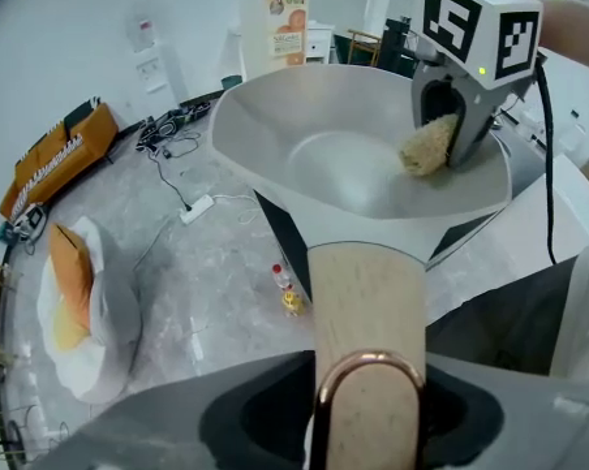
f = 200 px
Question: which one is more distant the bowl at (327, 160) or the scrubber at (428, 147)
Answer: My answer is the bowl.

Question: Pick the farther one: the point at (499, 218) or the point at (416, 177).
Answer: The point at (499, 218) is the farther one.

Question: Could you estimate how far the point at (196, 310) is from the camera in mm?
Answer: 920 mm from the camera.

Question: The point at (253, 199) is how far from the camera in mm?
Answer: The depth is 1244 mm.

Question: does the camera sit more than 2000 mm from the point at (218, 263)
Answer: no

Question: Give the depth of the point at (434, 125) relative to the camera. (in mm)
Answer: About 164 mm from the camera.

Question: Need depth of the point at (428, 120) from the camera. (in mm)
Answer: About 176 mm.

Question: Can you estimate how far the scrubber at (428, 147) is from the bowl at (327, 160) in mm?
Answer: About 127 mm, straight-line.

